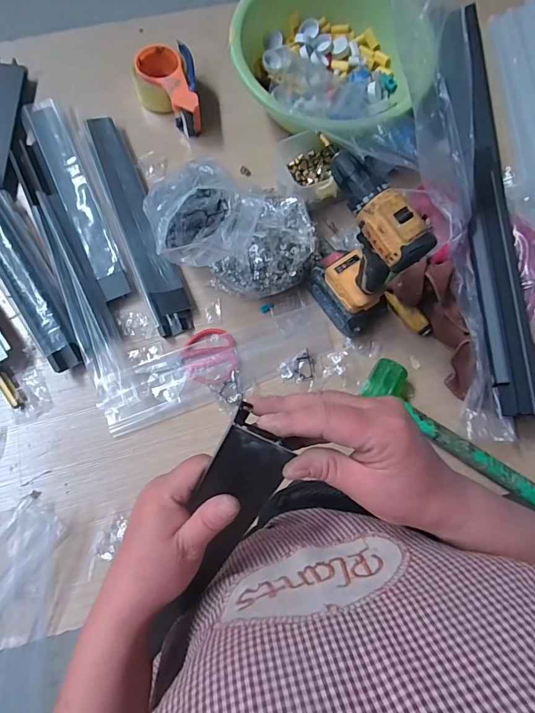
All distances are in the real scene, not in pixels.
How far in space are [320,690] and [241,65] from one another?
0.801m

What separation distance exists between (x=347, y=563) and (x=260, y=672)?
0.102 metres

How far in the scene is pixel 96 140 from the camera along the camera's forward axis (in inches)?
27.12

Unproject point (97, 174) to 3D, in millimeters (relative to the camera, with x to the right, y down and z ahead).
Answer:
(-292, -312, 689)

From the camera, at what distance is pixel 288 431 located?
0.245 metres

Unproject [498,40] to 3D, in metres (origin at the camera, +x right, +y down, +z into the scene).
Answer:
(0.472, -0.647, 0.822)

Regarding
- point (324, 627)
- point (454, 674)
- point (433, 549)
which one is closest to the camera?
point (454, 674)

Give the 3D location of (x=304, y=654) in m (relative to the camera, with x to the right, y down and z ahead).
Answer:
(0.019, 0.151, 0.203)

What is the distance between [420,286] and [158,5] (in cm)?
231.1

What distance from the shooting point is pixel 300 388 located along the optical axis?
0.648 metres

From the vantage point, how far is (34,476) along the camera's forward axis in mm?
609

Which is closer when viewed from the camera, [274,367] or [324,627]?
[324,627]

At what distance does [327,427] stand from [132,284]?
0.516m

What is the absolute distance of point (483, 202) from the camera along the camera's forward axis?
65.0 cm

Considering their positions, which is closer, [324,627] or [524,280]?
[324,627]

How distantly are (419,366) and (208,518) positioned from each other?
1.628 ft

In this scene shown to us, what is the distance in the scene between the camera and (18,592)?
0.554 metres

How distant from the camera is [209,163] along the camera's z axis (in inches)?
21.96

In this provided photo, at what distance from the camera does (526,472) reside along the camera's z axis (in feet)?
2.103

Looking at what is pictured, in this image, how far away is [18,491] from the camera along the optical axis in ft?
1.974

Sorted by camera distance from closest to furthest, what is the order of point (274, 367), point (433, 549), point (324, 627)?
1. point (324, 627)
2. point (433, 549)
3. point (274, 367)

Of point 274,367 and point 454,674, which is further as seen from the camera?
point 274,367

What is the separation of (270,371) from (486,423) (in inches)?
13.65
